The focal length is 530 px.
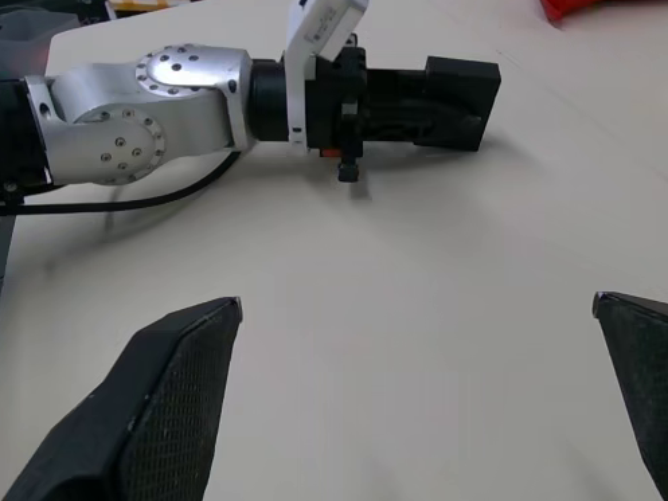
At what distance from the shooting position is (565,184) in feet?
1.018

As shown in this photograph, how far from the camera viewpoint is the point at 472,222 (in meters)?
0.297

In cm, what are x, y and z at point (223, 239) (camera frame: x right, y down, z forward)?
(-6.4, -0.6, 31.6)

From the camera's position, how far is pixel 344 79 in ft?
0.972

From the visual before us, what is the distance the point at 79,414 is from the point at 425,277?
0.725ft

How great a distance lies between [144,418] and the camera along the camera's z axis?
6.4cm

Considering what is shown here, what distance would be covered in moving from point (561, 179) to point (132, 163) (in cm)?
25.6

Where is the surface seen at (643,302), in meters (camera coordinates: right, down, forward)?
(0.054, 0.009, 0.089)

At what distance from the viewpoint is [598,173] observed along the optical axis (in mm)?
314

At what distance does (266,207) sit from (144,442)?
0.273 metres

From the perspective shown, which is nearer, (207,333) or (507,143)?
(207,333)

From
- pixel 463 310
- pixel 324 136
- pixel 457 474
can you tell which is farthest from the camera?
pixel 324 136

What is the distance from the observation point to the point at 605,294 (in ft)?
0.327

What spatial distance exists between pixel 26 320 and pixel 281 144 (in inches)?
7.59

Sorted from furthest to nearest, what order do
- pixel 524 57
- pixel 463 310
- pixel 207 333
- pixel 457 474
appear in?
pixel 524 57 → pixel 463 310 → pixel 457 474 → pixel 207 333

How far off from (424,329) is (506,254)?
0.216 ft

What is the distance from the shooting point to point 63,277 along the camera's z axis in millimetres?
312

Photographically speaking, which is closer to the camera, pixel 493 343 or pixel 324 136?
pixel 493 343

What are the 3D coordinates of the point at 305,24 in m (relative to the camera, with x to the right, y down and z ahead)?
(-0.014, -0.116, 0.274)

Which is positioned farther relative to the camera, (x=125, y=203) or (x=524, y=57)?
(x=524, y=57)

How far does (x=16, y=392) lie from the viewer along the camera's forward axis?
0.858 ft

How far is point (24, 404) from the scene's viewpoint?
256 millimetres

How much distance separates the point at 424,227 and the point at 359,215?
4.0cm
